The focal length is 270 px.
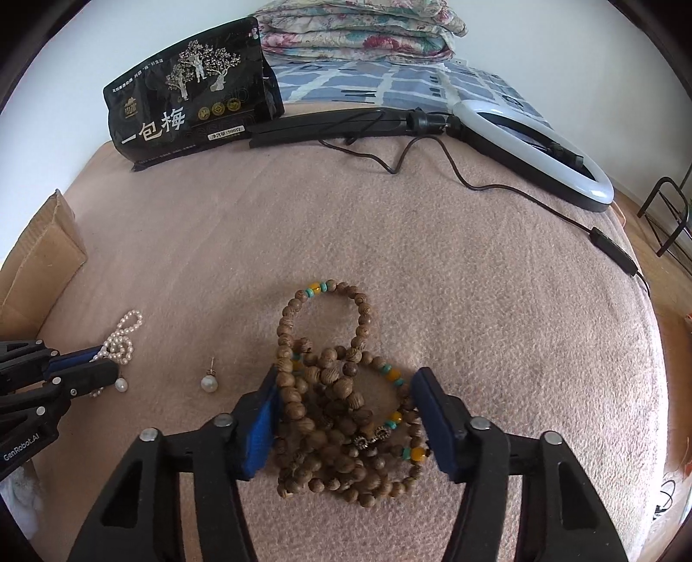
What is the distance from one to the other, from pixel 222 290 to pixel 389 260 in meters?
0.101

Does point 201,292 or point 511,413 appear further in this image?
point 201,292

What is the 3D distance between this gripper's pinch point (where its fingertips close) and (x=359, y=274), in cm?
5.4

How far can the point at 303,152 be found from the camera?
0.734ft

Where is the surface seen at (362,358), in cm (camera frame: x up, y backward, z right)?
(-2.7, -12.0, 0.6)

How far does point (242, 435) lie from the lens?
0.069 meters

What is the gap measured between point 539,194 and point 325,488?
0.289 m

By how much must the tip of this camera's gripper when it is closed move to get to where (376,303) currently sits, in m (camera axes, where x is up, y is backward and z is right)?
(0.035, -0.009, 0.013)

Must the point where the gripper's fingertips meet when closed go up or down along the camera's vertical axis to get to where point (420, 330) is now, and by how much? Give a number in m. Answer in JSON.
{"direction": "up", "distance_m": 0.021}

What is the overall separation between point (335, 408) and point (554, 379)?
0.392 ft

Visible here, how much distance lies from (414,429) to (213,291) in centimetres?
13.1

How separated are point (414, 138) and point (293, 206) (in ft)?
0.518

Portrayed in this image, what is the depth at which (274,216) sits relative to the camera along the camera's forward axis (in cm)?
17.6

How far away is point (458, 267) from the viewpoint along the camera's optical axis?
151mm

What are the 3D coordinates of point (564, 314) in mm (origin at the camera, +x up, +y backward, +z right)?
(-9, -130, 139)

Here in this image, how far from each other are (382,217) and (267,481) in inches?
6.62

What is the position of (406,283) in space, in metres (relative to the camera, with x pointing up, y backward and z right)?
(0.009, -0.145, 0.032)

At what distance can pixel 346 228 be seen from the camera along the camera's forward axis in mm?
167

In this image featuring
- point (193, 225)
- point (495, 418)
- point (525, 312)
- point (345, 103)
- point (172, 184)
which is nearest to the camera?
point (495, 418)

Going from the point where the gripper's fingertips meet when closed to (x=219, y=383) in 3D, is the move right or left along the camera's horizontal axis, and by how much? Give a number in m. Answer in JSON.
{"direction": "left", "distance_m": 0.065}

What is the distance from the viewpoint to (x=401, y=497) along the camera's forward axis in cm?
8.9

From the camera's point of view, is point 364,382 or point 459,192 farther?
point 459,192

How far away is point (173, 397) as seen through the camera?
11.1cm

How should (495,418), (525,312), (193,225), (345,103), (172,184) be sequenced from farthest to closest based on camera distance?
(345,103) → (172,184) → (193,225) → (525,312) → (495,418)

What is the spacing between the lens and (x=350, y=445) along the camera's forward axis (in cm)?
9.4

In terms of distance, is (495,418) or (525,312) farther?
(525,312)

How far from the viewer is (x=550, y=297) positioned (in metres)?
0.138
